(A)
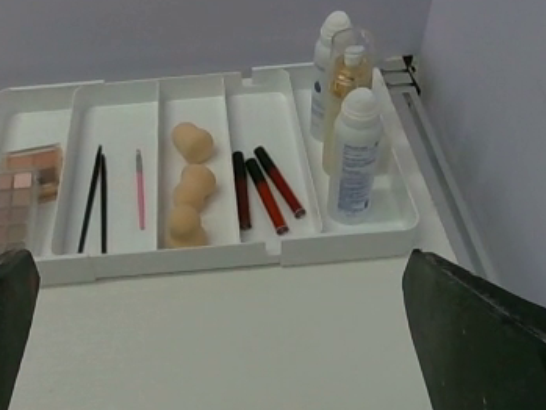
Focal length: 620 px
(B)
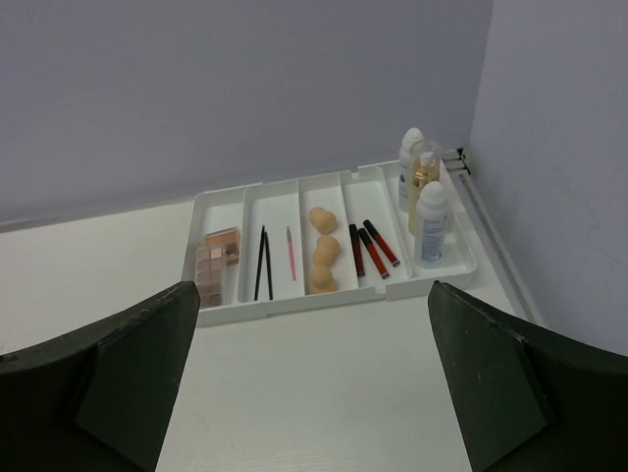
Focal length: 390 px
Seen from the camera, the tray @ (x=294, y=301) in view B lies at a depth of 56.9cm.
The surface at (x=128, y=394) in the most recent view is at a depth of 9.5cm.
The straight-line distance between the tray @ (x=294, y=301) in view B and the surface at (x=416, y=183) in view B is 24.7cm.
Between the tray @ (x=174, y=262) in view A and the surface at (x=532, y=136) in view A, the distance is 35.2cm.
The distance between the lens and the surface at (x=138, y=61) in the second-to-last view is 79.6cm.
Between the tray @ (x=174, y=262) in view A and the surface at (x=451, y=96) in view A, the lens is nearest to the tray @ (x=174, y=262) in view A.
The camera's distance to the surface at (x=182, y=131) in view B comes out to 71.2cm.
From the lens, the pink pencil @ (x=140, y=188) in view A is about 66.8cm away.
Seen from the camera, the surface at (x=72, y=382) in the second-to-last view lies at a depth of 52.7cm.
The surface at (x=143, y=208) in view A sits 65.0cm from the camera.
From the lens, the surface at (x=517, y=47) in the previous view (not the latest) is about 59.5cm away.
